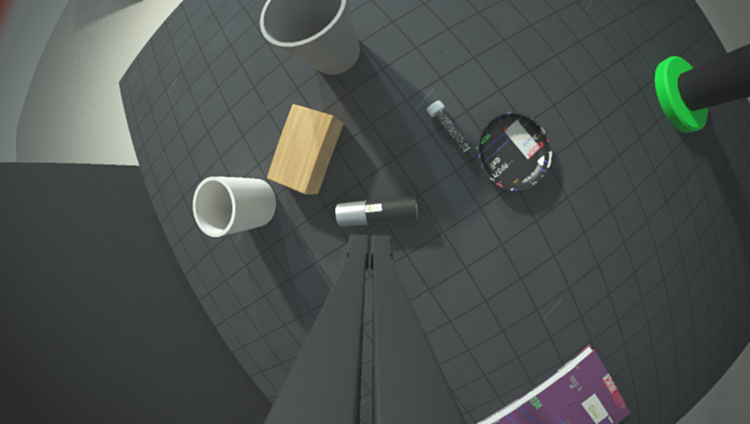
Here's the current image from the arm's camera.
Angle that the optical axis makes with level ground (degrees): 78
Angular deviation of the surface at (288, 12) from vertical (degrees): 7
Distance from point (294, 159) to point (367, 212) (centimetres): 8
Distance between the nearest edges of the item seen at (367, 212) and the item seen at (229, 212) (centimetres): 7
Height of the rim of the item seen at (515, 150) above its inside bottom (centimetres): 1
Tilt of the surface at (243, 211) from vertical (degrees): 0
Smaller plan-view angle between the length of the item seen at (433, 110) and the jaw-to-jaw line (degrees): 53
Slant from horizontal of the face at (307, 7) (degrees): 83
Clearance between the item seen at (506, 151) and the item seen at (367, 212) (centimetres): 6
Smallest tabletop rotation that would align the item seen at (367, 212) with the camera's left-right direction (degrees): 6
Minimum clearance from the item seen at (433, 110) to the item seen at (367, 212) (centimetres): 6
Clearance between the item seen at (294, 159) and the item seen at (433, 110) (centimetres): 8
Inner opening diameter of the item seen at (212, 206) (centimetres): 5
